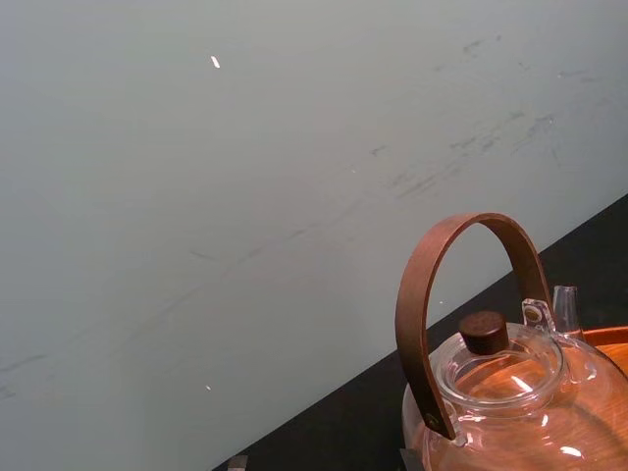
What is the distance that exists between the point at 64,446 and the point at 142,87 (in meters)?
0.357

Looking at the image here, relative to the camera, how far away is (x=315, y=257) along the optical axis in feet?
1.371

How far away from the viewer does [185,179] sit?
0.370 m

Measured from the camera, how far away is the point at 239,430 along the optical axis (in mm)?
430

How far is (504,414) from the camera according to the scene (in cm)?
19.8

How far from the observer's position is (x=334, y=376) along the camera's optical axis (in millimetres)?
448

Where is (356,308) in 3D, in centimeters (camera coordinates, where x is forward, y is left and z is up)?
(44.2, -4.4, -8.3)

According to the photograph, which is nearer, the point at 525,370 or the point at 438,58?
the point at 525,370

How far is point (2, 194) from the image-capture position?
0.333 meters

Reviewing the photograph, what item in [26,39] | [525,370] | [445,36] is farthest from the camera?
[445,36]

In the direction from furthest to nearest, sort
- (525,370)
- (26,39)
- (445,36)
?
(445,36)
(26,39)
(525,370)

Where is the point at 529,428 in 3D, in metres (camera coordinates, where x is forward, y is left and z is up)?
(0.193, -0.106, -0.097)

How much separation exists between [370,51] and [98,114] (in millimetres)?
268

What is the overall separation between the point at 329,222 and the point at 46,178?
26.5cm

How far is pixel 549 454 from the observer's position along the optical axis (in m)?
0.185

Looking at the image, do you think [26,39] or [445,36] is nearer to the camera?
[26,39]

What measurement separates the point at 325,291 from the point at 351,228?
0.076 m

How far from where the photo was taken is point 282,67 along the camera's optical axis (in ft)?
1.240

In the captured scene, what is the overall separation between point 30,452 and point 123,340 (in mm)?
140

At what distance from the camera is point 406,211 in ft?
1.450

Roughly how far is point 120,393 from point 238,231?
202mm

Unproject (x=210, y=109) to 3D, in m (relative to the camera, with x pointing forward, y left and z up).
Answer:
(0.366, 0.101, 0.119)
